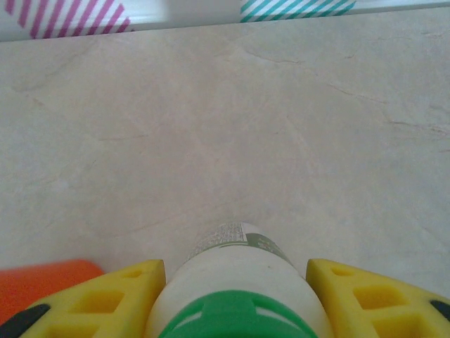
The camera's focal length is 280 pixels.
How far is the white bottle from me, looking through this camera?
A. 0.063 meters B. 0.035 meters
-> A
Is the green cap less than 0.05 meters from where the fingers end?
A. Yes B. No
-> A
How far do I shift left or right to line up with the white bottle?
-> 0.002 meters to the right
